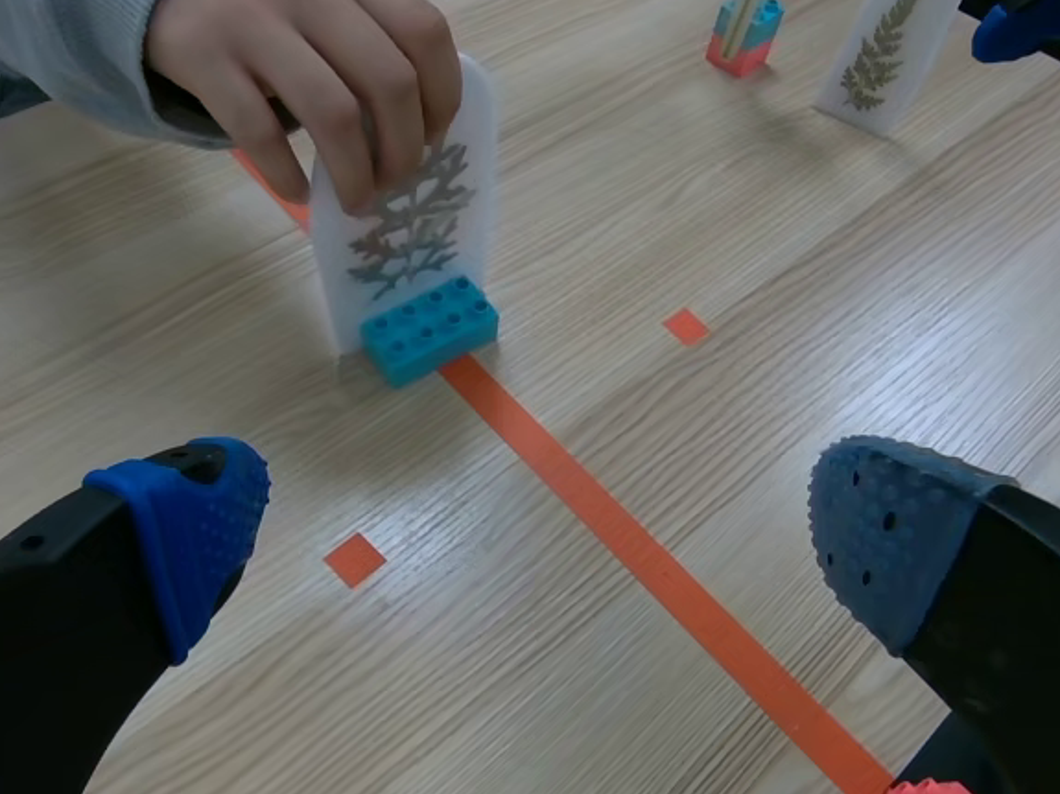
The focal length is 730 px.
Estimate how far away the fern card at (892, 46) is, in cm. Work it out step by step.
Physical span ~ 5.3 cm
Edge pixels: (854, 27), (932, 66)
Apparent span = sqrt((932 - 854)**2 + (66 - 27)**2) = 87 px
Depth = focal length * physical span / apparent span = 730 * 5.3 / 87 = 44.5 cm
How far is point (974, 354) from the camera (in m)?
0.39
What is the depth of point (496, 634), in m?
0.30
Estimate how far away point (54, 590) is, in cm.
7.3
